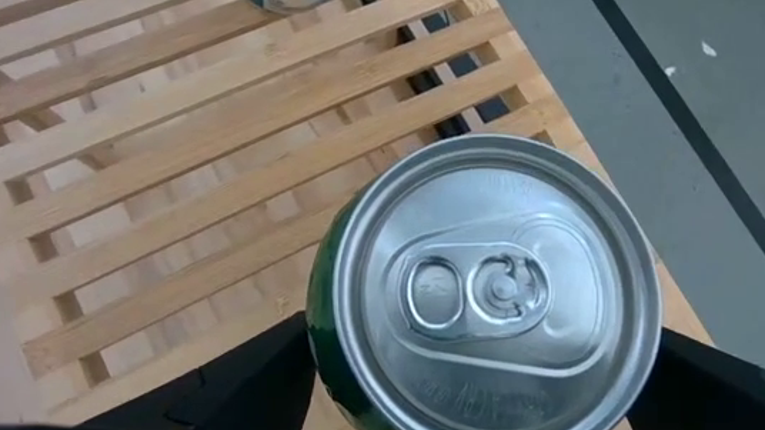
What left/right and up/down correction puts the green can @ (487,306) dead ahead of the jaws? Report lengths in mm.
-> right: 0 millimetres; up: 19 millimetres
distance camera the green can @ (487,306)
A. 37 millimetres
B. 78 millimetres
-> B
